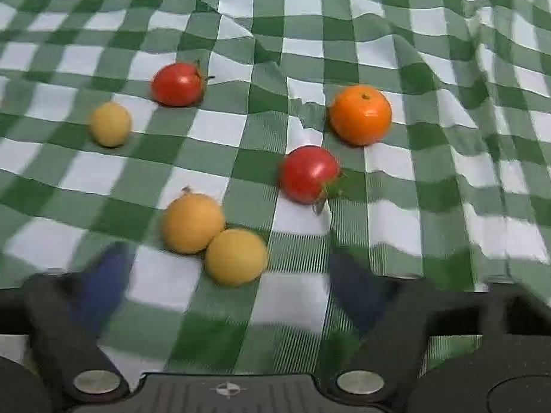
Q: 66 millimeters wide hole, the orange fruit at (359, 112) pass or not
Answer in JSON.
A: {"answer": true}
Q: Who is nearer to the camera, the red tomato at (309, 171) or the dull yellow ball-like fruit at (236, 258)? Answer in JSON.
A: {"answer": "dull yellow ball-like fruit"}
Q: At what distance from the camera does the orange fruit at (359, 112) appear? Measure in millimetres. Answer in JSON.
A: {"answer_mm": 260}
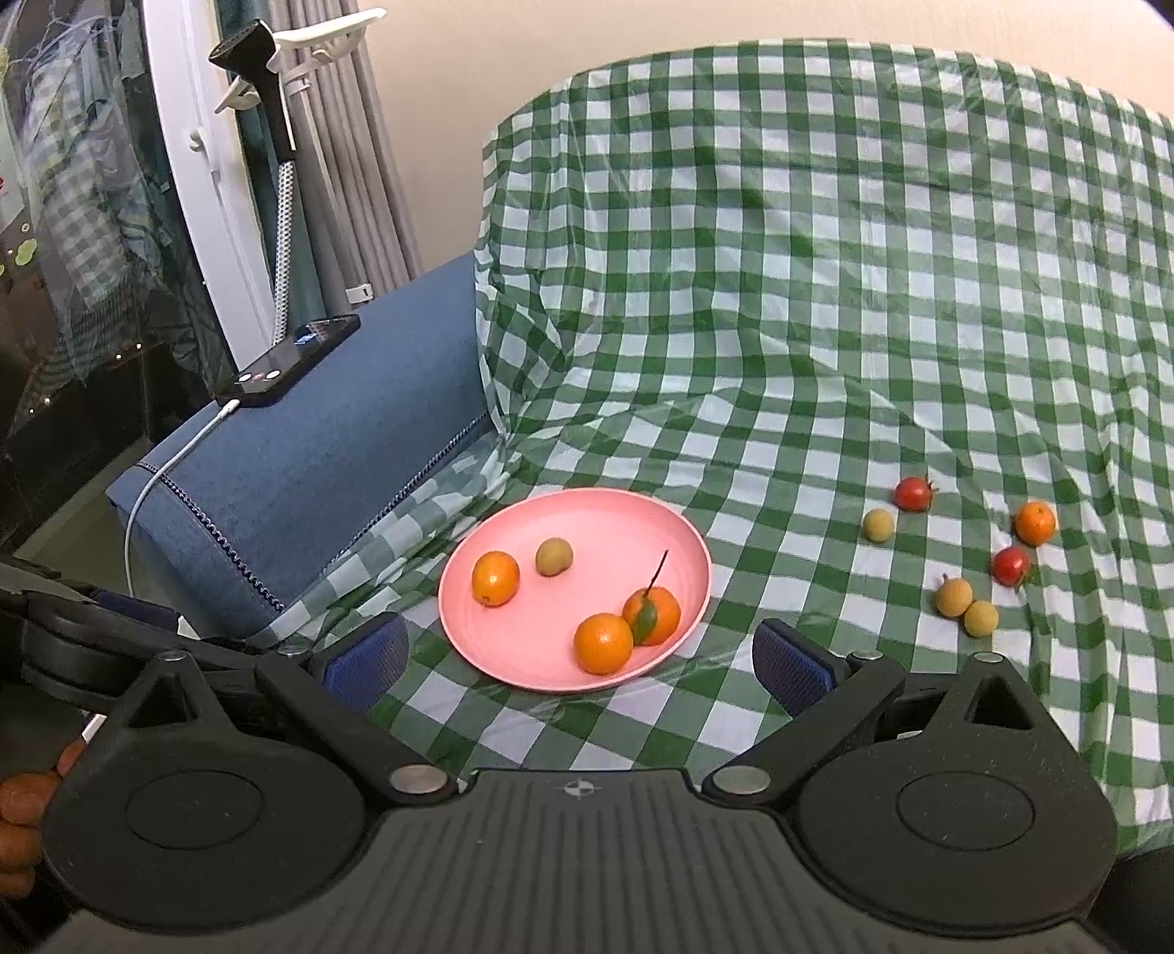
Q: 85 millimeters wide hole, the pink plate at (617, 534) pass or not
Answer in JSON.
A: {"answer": false}
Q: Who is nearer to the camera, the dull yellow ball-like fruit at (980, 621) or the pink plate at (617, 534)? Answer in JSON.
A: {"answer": "dull yellow ball-like fruit"}
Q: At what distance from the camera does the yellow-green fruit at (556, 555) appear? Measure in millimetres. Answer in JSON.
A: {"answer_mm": 409}
